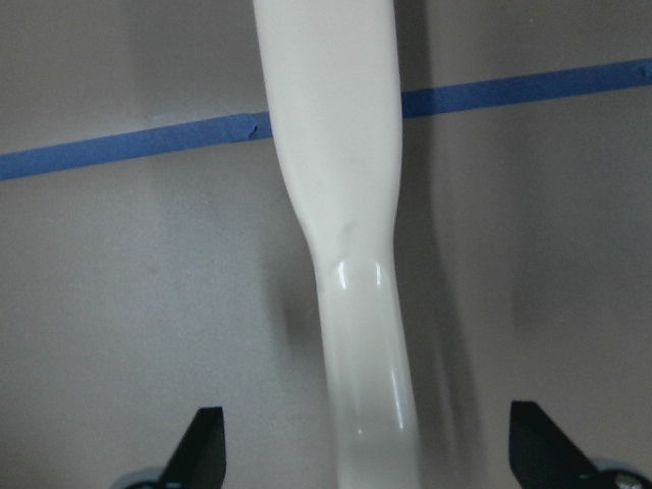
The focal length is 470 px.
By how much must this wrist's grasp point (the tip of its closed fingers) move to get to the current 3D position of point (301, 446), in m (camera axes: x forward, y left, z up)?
(0.041, 0.023, -0.028)

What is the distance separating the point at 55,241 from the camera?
0.191 metres

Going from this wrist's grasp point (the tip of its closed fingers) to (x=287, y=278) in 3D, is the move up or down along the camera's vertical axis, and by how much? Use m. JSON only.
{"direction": "up", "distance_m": 0.044}

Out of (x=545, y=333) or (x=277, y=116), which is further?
(x=545, y=333)

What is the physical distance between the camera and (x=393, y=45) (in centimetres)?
13.3

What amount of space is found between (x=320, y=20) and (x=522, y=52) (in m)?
0.092

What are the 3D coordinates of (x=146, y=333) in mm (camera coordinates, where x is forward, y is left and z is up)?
(195, 75, -37)

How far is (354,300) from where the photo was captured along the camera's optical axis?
0.135 m

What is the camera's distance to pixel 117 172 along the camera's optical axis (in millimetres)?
187

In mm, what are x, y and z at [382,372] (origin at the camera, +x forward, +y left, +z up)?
(136, -16, -37)

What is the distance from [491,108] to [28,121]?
18.0 cm

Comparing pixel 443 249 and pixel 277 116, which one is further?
pixel 443 249

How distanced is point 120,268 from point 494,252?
150 millimetres

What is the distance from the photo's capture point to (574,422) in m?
0.197

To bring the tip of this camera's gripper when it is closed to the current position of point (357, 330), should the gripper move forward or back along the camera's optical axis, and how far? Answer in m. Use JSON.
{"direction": "back", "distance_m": 0.025}

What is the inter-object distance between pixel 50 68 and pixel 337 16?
12.2cm

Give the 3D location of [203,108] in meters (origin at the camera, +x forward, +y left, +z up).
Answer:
(0.183, 0.048, 0.053)

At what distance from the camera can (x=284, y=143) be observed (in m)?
0.134

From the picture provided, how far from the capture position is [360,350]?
0.444 ft

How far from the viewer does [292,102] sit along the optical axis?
0.431ft

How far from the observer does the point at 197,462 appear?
116 millimetres

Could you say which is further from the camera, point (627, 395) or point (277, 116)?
point (627, 395)

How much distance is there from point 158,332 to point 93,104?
0.308ft

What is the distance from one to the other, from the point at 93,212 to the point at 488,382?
175 millimetres

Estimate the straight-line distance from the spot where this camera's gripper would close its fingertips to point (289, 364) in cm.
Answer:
4.6
